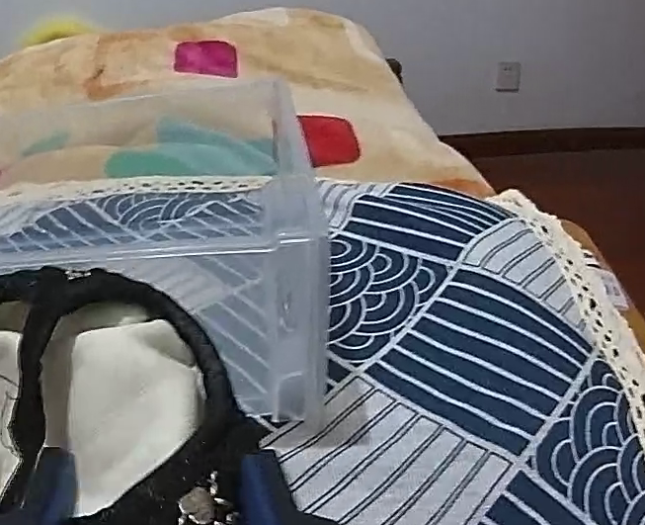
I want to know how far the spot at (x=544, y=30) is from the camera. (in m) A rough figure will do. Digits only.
1.69

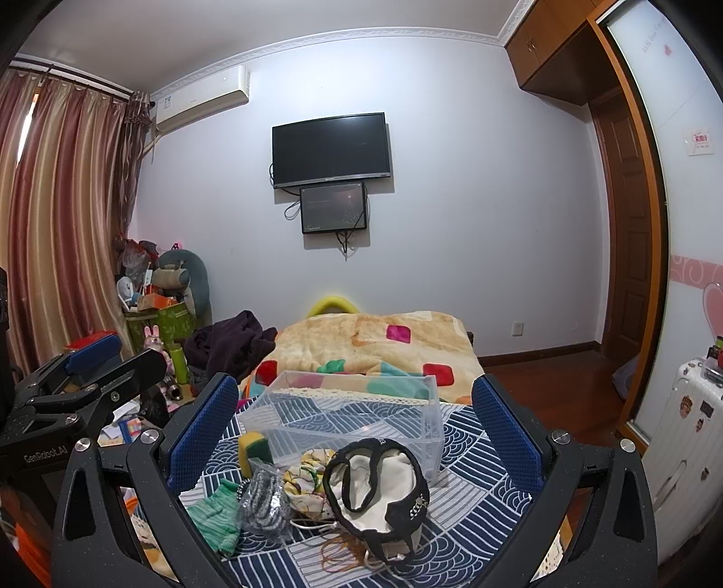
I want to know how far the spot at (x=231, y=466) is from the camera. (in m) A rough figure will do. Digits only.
0.31

